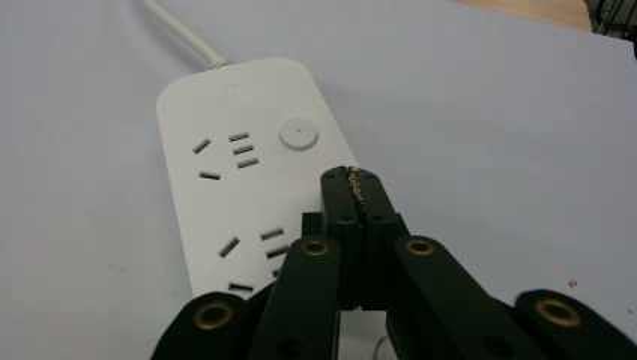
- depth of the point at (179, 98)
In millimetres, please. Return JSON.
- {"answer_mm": 134}
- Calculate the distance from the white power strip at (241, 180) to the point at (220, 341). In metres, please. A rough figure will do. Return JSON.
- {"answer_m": 0.07}
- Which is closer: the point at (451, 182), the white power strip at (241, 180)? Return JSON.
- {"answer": "white power strip at (241, 180)"}
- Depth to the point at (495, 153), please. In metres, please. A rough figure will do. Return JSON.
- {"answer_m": 0.17}
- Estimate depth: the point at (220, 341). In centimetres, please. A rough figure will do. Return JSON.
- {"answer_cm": 5}
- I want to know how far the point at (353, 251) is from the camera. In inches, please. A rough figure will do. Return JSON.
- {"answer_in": 3}
